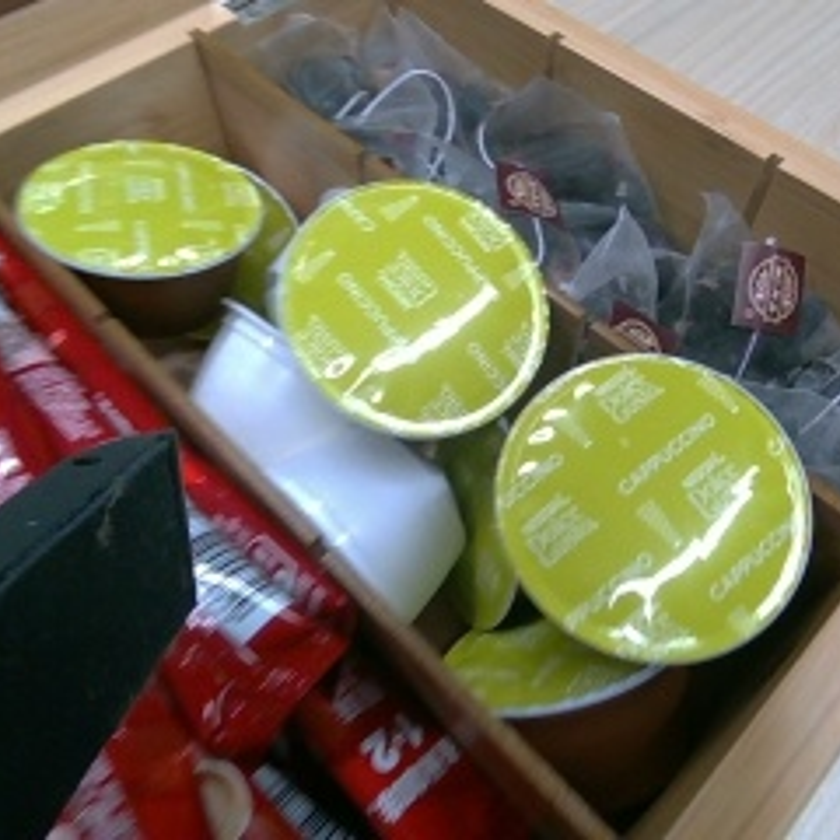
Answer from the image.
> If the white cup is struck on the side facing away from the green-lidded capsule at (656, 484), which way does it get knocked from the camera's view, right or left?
right
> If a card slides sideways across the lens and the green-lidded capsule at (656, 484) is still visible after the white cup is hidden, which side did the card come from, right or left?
left
